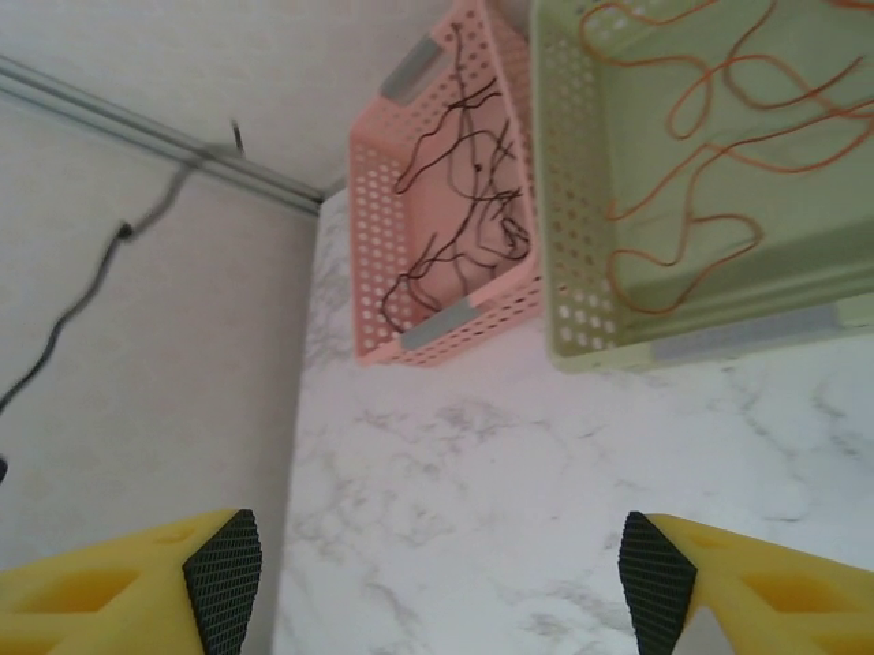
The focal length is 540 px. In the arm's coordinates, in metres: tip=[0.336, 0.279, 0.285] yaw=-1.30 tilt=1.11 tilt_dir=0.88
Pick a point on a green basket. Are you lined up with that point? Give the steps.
Green basket: at (587, 314)
Going straight down, the gripper lands at: (865, 541)
Error right in the image: about -0.105 m
Error up in the image: about 0.137 m
Image right, in the arm's axes = (cos(yaw), sin(yaw)) = (cos(-1.30), sin(-1.30)) = (0.267, -0.964)
Image up, in the arm's axes = (-sin(yaw), cos(yaw)) = (0.964, 0.267)
Move = error right * image right + error up * image up = -0.105 * (0.267, -0.964) + 0.137 * (0.964, 0.267) = (0.104, 0.138) m
New position = tip + move = (0.336, 0.279) + (0.104, 0.138) = (0.440, 0.417) m
Distance to move = sqrt(0.104^2 + 0.138^2) = 0.173 m
Lined up (within 0.02 m)? 0.173 >= 0.02, so no
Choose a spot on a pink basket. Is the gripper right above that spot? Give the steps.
Pink basket: at (437, 328)
Going straight down, the gripper lands at: (865, 541)
Error right in the image: about -0.215 m
Error up in the image: about 0.152 m
Image right, in the arm's axes = (cos(yaw), sin(yaw)) = (cos(-1.30), sin(-1.30)) = (0.267, -0.964)
Image up, in the arm's axes = (-sin(yaw), cos(yaw)) = (0.964, 0.267)
Move = error right * image right + error up * image up = -0.215 * (0.267, -0.964) + 0.152 * (0.964, 0.267) = (0.089, 0.248) m
New position = tip + move = (0.336, 0.279) + (0.089, 0.248) = (0.425, 0.527) m
Distance to move = sqrt(0.089^2 + 0.248^2) = 0.263 m
Lined up (within 0.02 m)? 0.263 >= 0.02, so no
